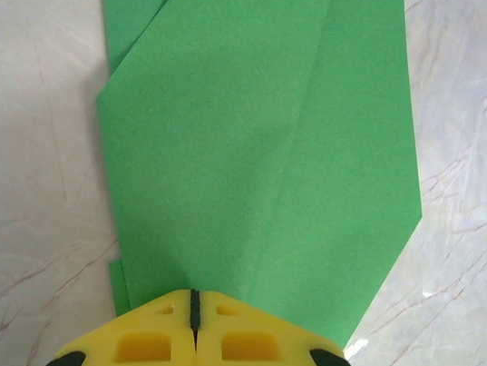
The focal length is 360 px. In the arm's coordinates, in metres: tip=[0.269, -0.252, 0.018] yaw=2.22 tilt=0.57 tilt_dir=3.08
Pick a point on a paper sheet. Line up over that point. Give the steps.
Paper sheet: pixel (270, 140)
Where the gripper would land: (191, 308)
Error right in the image: about 0.023 m
Error up in the image: about 0.045 m
Image right, in the arm's axes = (cos(yaw), sin(yaw)) = (cos(2.22), sin(2.22)) = (-0.605, 0.797)
Image up, in the arm's axes = (-sin(yaw), cos(yaw)) = (-0.797, -0.605)
Move = error right * image right + error up * image up = 0.023 * (-0.605, 0.797) + 0.045 * (-0.797, -0.605) = (-0.050, -0.009) m
New position = tip + move = (0.269, -0.252) + (-0.050, -0.009) = (0.219, -0.261) m
Length of the move = sqrt((-0.050)^2 + (-0.009)^2) = 0.051 m
Lined up before the move (within 0.02 m)? 0.051 >= 0.02, so no
